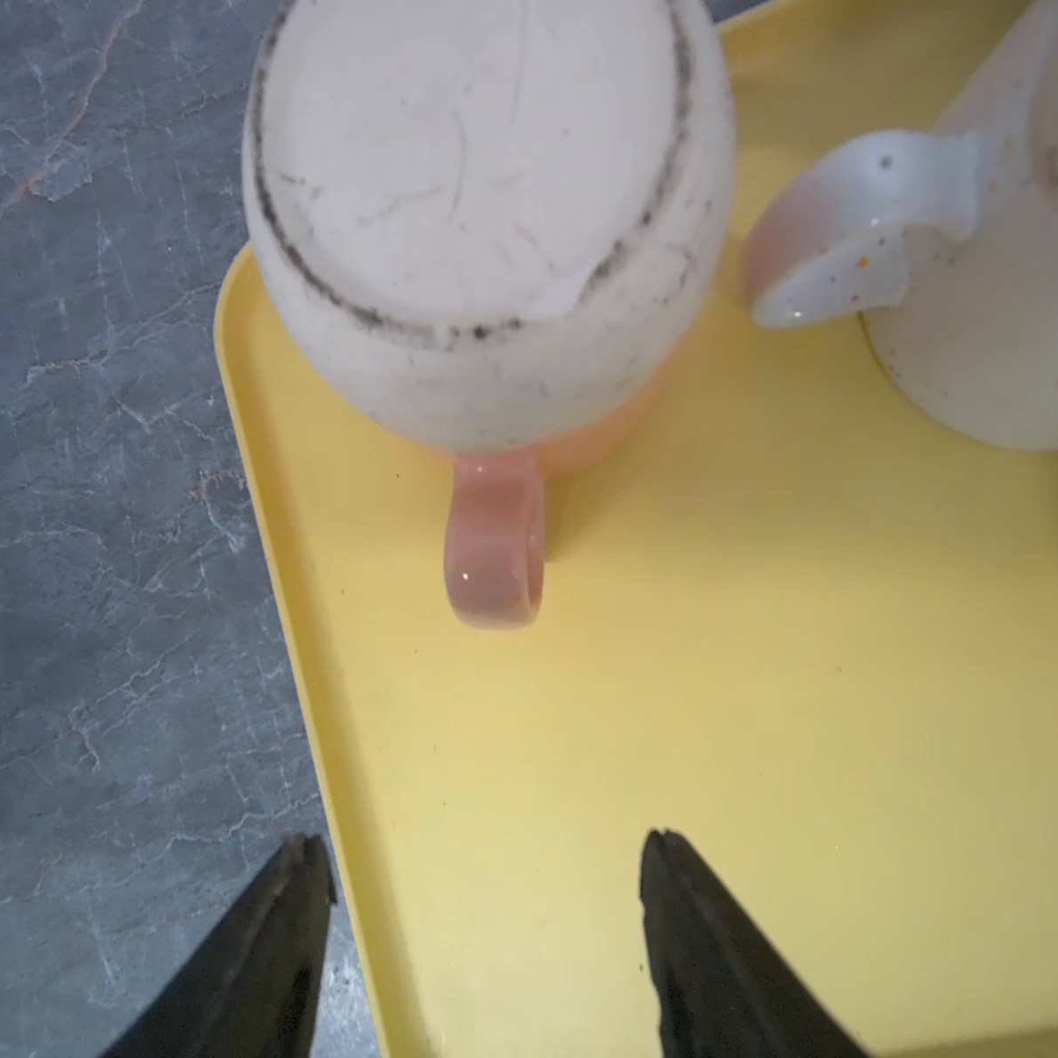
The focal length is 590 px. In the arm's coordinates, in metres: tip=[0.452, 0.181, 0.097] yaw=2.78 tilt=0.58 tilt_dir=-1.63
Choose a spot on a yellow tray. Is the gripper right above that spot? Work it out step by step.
Yellow tray: pixel (711, 733)
Spot straight below the gripper: (530, 731)
Offset right in the picture ≈ 0.051 m
Offset up in the picture ≈ 0.001 m
Picture right, in the arm's axes = (cos(yaw), sin(yaw)) = (cos(2.78), sin(2.78)) = (-0.935, 0.354)
Picture up, in the arm's axes = (-sin(yaw), cos(yaw)) = (-0.354, -0.935)
Move = offset right · picture right + offset up · picture up = 0.051 · (-0.935, 0.354) + 0.001 · (-0.354, -0.935) = (-0.048, 0.017) m
New position = tip + move = (0.452, 0.181) + (-0.048, 0.017) = (0.404, 0.198) m
Distance to move = √((-0.048)² + 0.017²) = 0.051 m
Lined up (within 0.02 m)? 0.051 ≥ 0.02, so no
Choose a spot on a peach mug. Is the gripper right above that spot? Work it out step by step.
Peach mug: pixel (482, 230)
Spot straight below the gripper: (530, 731)
Offset right in the picture ≈ 0.004 m
Offset up in the picture ≈ 0.089 m
Picture right, in the arm's axes = (cos(yaw), sin(yaw)) = (cos(2.78), sin(2.78)) = (-0.935, 0.354)
Picture up, in the arm's axes = (-sin(yaw), cos(yaw)) = (-0.354, -0.935)
Move = offset right · picture right + offset up · picture up = 0.004 · (-0.935, 0.354) + 0.089 · (-0.354, -0.935) = (-0.035, -0.082) m
New position = tip + move = (0.452, 0.181) + (-0.035, -0.082) = (0.417, 0.099) m
Distance to move = √((-0.035)² + (-0.082)²) = 0.089 m
Lined up (within 0.02 m)? 0.089 ≥ 0.02, so no
